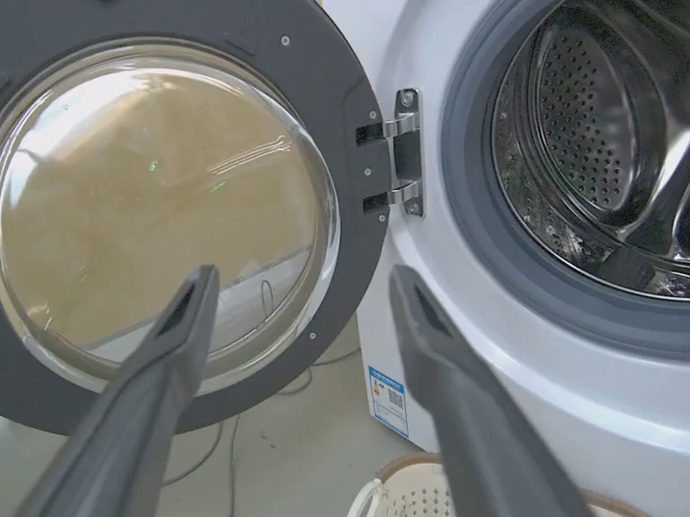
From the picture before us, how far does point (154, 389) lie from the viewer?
0.241 ft

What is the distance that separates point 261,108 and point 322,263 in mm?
160

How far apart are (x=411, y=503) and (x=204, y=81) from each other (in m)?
0.517

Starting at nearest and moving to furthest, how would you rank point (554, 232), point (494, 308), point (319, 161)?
point (319, 161), point (494, 308), point (554, 232)

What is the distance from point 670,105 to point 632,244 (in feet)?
0.713

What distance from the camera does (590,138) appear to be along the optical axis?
71.2 cm

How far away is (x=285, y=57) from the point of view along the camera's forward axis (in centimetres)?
36.6

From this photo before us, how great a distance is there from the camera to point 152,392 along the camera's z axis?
0.239ft

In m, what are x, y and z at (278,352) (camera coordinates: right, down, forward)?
(-0.062, 0.087, 0.390)

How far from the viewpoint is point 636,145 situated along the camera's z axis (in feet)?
2.200

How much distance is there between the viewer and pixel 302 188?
0.403 metres

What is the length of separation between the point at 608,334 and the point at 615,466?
0.453 feet

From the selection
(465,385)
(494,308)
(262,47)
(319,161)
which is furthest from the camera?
(494,308)

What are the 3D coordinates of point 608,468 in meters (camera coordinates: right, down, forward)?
(0.259, 0.208, 0.446)

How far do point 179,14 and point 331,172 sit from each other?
0.189m

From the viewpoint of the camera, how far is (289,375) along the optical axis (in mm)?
484

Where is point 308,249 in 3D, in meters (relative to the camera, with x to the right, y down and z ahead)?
(-0.038, -0.009, 0.427)

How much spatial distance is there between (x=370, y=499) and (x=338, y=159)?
0.369 meters

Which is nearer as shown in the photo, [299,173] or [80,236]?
[80,236]

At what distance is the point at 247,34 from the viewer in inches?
13.52

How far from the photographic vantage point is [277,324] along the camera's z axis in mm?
411

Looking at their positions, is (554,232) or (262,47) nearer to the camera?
(262,47)

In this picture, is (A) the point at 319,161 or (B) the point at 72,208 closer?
(B) the point at 72,208
